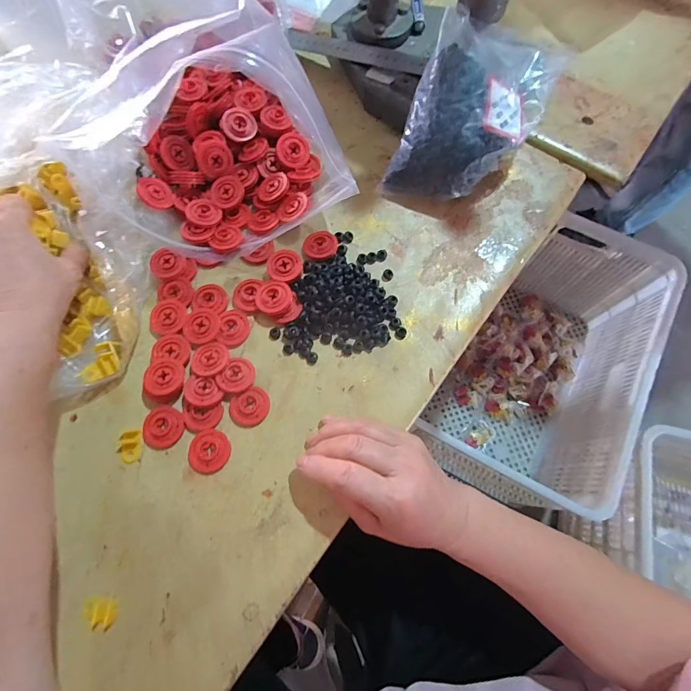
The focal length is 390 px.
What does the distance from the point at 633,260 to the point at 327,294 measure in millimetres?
923

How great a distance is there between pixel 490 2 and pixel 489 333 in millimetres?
860

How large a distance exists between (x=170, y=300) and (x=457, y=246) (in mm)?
275

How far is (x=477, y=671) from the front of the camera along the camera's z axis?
34.6 centimetres

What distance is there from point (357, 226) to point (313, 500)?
0.257m

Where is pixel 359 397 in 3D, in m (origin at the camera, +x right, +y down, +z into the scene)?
(0.012, 0.044, 0.331)

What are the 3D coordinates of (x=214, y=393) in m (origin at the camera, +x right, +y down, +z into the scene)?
(-0.109, 0.040, 0.320)

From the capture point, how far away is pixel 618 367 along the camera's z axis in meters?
0.905

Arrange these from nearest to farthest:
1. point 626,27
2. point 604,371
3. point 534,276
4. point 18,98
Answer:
point 18,98 → point 626,27 → point 604,371 → point 534,276

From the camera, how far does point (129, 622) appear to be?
27.0 cm

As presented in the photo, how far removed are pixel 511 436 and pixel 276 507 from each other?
2.984ft

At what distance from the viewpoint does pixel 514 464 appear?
3.389 ft

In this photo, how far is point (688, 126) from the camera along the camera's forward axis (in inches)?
32.95

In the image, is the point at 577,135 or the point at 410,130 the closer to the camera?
the point at 410,130

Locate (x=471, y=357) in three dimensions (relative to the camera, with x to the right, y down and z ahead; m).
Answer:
(0.346, 0.033, 1.079)

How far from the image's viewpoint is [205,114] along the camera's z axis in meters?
0.379

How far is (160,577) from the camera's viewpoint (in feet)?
0.921

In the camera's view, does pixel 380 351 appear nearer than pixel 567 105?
Yes

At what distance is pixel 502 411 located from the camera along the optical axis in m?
1.059

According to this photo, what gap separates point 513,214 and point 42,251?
42.2 cm

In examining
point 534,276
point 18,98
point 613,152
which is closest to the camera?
point 18,98

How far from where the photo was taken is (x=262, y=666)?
41.7cm

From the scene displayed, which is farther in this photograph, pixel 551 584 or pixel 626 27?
pixel 626 27
